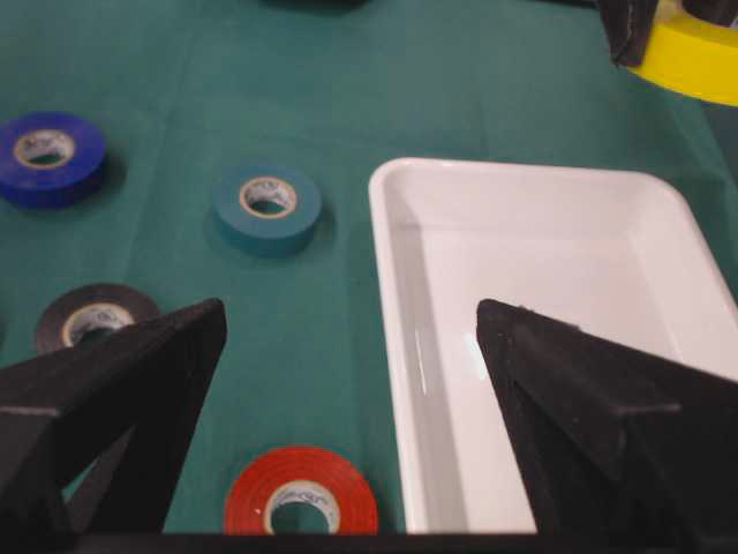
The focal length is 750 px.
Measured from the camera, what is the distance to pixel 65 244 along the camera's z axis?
0.451 m

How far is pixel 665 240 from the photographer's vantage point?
50.5cm

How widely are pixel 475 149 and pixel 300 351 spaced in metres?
0.229

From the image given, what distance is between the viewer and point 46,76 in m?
0.539

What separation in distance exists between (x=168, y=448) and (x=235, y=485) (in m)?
0.243

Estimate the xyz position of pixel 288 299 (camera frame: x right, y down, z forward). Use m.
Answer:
(-0.045, 0.007, 0.453)

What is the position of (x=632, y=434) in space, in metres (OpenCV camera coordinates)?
(0.030, 0.016, 0.084)

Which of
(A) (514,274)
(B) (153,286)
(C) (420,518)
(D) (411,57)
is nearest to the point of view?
(C) (420,518)

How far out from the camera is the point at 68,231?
0.457 metres

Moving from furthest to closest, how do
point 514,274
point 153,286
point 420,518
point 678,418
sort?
point 514,274 > point 153,286 > point 420,518 > point 678,418

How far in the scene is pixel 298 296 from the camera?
455mm

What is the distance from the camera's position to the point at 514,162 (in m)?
0.565

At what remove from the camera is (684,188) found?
57.8 cm

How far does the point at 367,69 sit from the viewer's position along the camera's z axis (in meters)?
0.605

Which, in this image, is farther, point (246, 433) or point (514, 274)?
point (514, 274)

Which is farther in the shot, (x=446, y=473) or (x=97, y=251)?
(x=97, y=251)

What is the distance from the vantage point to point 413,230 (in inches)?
19.73

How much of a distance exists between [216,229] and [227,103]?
0.125m

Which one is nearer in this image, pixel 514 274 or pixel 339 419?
pixel 339 419

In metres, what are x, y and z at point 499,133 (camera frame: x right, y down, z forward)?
(0.106, -0.120, 0.583)

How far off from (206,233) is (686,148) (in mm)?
395

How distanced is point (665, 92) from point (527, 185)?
24.2 cm

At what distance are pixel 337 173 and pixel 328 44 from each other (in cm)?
15.2
